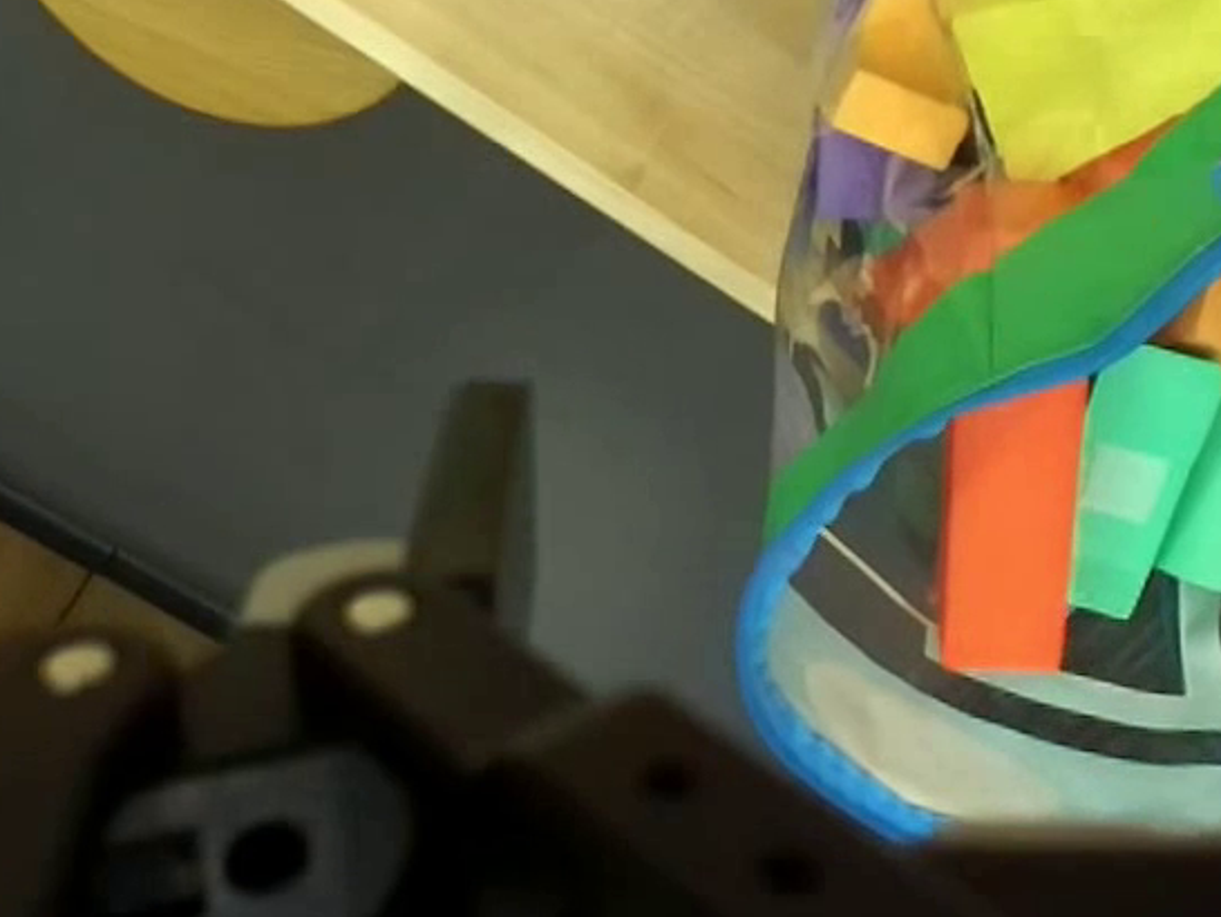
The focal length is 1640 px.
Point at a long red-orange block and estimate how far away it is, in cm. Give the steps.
Location: (1014, 439)
Edges: (944, 519), (1071, 531)
Size in pixels = √((1071 - 944)² + (531 - 519)²) = 128 px
Actual size ≈ 3.8 cm
Distance from the camera = focal length · actual size / size in pixels = 1640 · 3.8 / 128 = 48.7 cm
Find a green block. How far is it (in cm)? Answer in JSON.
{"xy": [1213, 551], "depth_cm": 53.2}
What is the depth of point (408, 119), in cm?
207.7
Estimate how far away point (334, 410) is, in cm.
247.1
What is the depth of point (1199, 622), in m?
0.554
